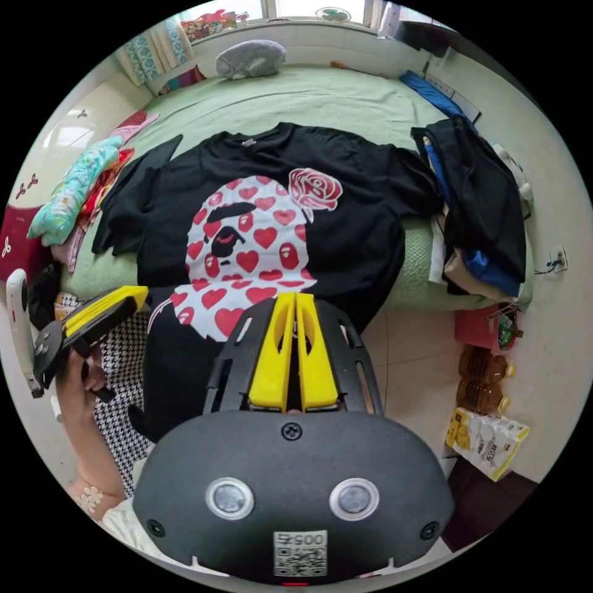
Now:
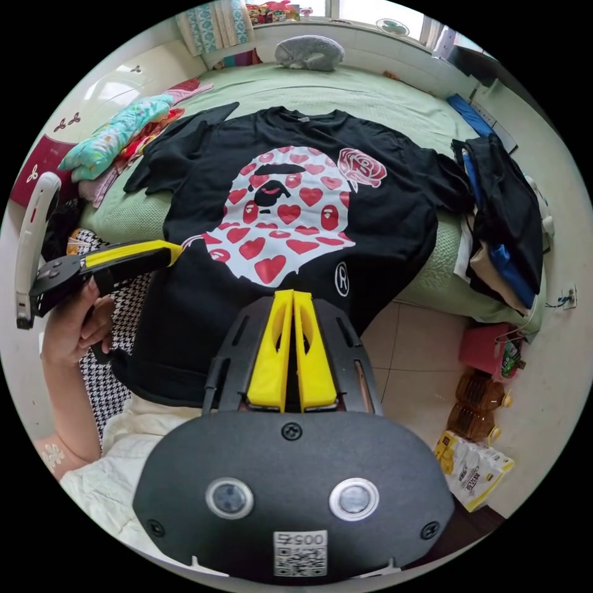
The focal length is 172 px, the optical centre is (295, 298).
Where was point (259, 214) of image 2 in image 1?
[221, 266]
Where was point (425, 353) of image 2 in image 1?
[419, 342]
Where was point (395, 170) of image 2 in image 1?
[351, 182]
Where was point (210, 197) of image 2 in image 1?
[171, 254]
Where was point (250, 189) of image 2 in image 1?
[206, 240]
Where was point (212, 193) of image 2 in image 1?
[171, 249]
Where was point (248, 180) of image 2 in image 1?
[202, 230]
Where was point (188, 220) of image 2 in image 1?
[156, 281]
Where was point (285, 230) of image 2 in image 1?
[248, 279]
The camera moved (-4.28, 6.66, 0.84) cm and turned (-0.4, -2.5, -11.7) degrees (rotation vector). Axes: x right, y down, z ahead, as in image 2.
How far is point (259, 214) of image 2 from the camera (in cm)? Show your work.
Same point in image 1: (221, 266)
Lens distortion: too large to triangulate
Depth by eye ≈ 28.1 cm
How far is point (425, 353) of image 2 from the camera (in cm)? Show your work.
Same point in image 1: (419, 342)
Lens distortion: too large to triangulate
Depth by eye ≈ 67.9 cm
